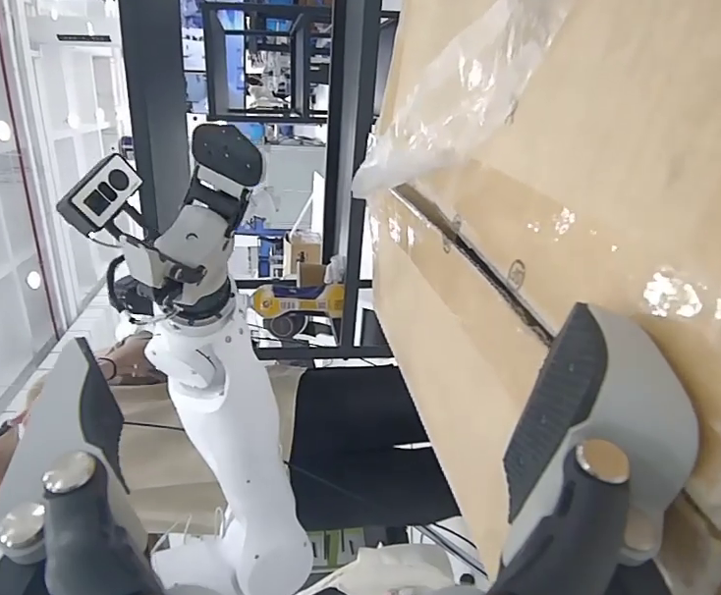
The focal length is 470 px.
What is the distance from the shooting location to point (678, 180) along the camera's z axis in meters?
0.09

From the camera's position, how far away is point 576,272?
123mm

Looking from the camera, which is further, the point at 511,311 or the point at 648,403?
the point at 511,311

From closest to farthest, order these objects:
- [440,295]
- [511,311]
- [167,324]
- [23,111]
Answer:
[511,311] < [440,295] < [167,324] < [23,111]

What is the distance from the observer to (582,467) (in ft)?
0.24

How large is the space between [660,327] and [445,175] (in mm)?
137

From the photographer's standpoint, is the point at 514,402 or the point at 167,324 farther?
the point at 167,324

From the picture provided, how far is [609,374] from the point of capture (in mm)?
81

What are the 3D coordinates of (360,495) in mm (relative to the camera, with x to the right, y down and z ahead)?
(-4, 440, 1026)

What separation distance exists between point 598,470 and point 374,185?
0.836 ft

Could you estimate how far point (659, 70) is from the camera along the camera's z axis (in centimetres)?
9.5

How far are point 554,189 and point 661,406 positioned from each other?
0.237 feet

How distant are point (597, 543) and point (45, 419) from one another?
0.10 metres

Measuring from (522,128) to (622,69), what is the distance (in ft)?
0.15

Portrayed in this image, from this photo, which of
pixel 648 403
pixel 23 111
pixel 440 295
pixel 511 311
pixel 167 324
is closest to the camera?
pixel 648 403

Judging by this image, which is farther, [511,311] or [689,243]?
[511,311]

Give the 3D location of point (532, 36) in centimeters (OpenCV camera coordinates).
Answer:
(5.2, -7.7, 14.2)

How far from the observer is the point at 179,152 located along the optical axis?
0.81m

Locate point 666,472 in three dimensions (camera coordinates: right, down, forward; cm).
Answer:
(4.9, 2.9, 7.6)

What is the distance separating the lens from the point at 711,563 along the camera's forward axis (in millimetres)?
83

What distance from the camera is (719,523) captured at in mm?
81

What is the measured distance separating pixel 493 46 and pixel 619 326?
4.77 inches

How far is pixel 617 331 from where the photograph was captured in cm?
8.9
